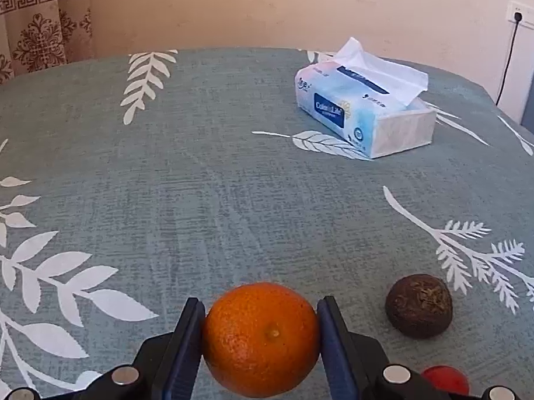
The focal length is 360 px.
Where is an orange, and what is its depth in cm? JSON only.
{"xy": [259, 331], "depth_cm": 10.3}
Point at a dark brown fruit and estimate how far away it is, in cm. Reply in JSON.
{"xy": [418, 305], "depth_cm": 17.4}
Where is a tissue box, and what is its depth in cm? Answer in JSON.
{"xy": [334, 94], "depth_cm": 32.6}
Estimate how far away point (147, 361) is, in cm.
8.8
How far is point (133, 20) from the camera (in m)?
0.91
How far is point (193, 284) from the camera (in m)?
0.20
